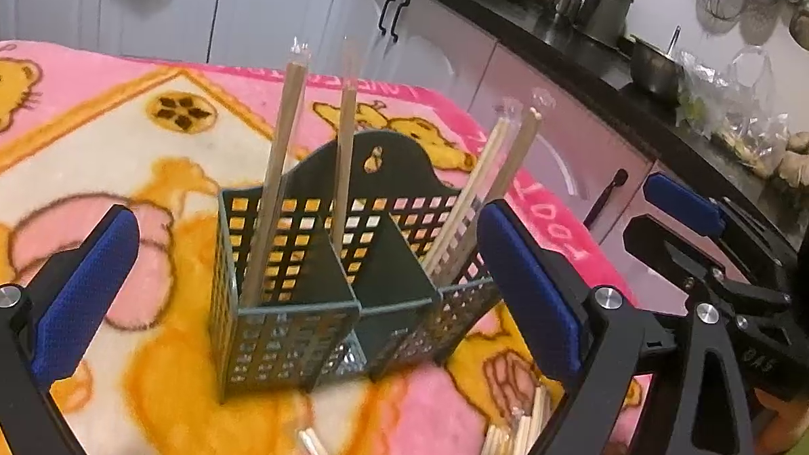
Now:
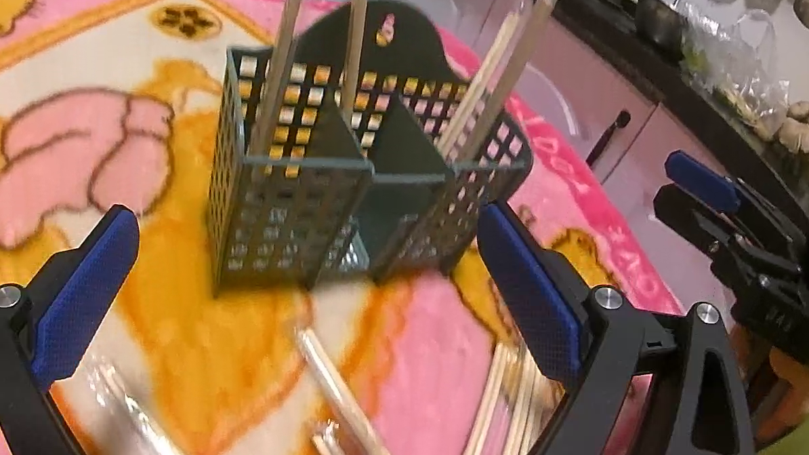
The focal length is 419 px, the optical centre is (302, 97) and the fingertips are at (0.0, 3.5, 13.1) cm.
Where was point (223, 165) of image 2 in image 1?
[223, 285]
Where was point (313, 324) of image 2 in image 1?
[312, 424]
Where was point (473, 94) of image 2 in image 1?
[462, 204]
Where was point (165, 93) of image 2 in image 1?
[164, 197]
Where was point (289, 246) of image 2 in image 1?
[290, 356]
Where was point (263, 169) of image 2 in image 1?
[258, 317]
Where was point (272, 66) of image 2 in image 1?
[263, 204]
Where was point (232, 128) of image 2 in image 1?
[226, 264]
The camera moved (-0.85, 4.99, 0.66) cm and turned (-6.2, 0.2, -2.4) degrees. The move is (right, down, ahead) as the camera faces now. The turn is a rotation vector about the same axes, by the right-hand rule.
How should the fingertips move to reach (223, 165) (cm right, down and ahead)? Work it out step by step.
Match in image 1: (223, 285)
Lens distortion: too large to triangulate
Depth ≈ 20.6 cm
Right of the camera = (x - centre x) · depth / focal length = (223 - 302) · 20.6 / 419 = -3.9 cm
Down from the camera = (y - centre y) · depth / focal length = (165 - 97) · 20.6 / 419 = 3.3 cm
From the fingertips = (right, down, depth) - fingertips = (-3.9, 3.3, 20.6) - (0.0, 3.5, 13.1) = (-3.9, -0.2, 7.5) cm
Between the fingers? no
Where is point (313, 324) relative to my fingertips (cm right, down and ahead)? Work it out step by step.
Match in image 1: (312, 424)
Lens distortion: too large to triangulate
Depth ≈ 22.0 cm
Right of the camera ≈ 0.6 cm
Down from the camera ≈ 13.3 cm
From the fingertips = (right, down, depth) - fingertips = (0.6, 13.3, 22.0) - (0.0, 3.5, 13.1) = (0.6, 9.8, 8.9) cm
Between the fingers? no
